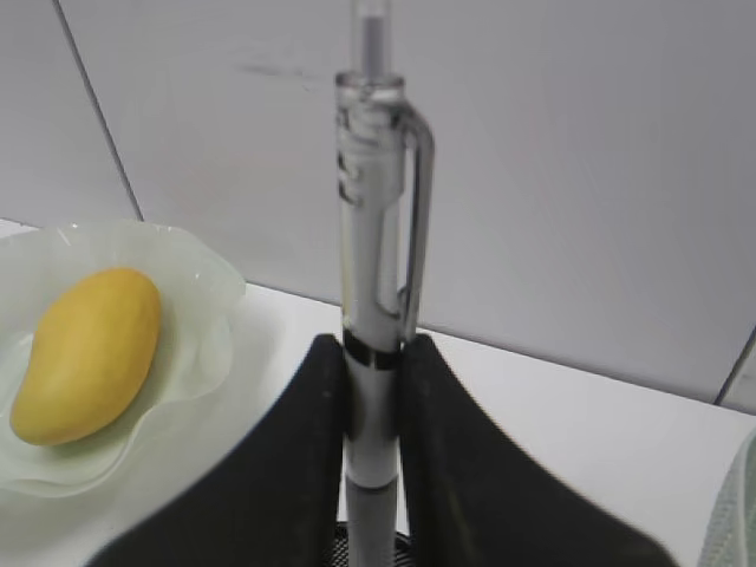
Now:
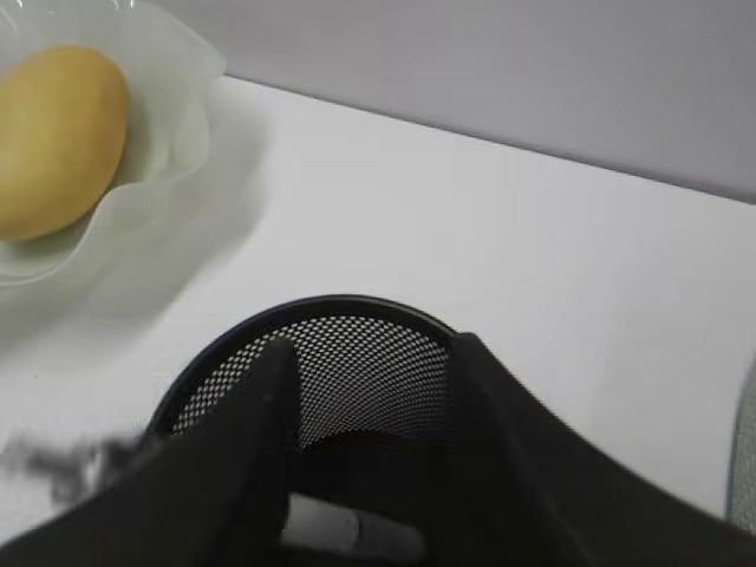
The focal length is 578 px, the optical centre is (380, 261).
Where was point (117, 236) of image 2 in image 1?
[149, 442]
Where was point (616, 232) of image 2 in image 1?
[577, 429]
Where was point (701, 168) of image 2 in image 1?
[645, 368]
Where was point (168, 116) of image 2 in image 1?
[194, 324]
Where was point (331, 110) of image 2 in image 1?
[332, 313]
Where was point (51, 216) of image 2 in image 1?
[91, 422]
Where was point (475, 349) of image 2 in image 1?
on the gripper
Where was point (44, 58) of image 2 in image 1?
[95, 281]
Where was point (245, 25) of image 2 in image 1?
[261, 245]
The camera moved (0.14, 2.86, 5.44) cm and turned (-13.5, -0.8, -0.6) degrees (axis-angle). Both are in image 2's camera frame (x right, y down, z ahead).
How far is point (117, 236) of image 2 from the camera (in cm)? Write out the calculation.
In image 1: (149, 442)
Lens distortion: small
Corrected for the turn = (149, 442) rotated by (13.5, 0.8, 0.6) degrees = (167, 297)
Parallax in y = 297 - 236 = 61 px
Pixels from centre = 297 - 261 = 36 px
Depth = (focal length * move down - pixels from centre * move ahead) / parallax = (578 * 2.86 - 36 * 5.44) / 61 = (1653.08 - 195.84) / 61 = 1457.24 / 61 = 23.9 cm
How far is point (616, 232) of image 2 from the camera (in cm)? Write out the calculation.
In image 1: (577, 429)
Lens distortion: small
Corrected for the turn = (577, 429) rotated by (13.5, 0.8, 0.6) degrees = (577, 291)
Parallax in y = 291 - 232 = 59 px
Pixels from centre = 291 - 261 = 30 px
Depth = (focal length * move down - pixels from centre * move ahead) / parallax = (578 * 2.86 - 30 * 5.44) / 59 = (1653.08 - 163.2) / 59 = 1489.88 / 59 = 25.3 cm
